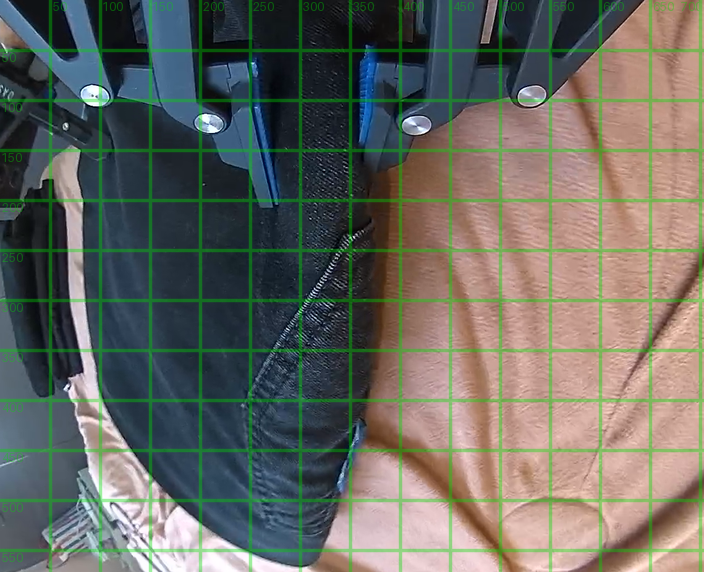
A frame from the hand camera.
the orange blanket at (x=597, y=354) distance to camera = 11.8 cm
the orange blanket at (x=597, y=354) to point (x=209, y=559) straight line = 47.0 cm
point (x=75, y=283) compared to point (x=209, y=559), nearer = point (x=209, y=559)
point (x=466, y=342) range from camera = 14.7 cm
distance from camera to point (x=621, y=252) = 10.7 cm
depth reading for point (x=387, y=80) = 7.0 cm
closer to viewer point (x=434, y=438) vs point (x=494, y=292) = point (x=494, y=292)
